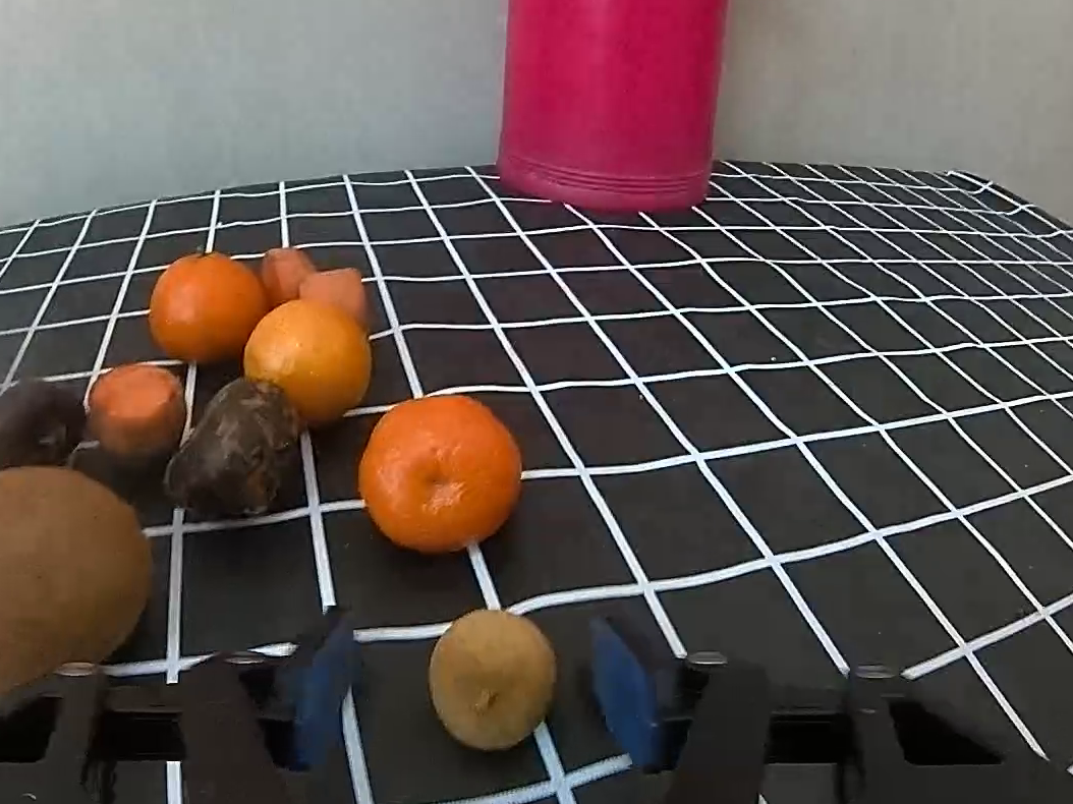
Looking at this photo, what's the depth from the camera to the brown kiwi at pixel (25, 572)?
It's about 5.3 in away.
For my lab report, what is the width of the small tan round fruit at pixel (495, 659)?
Around 1.0 in, I'd say.
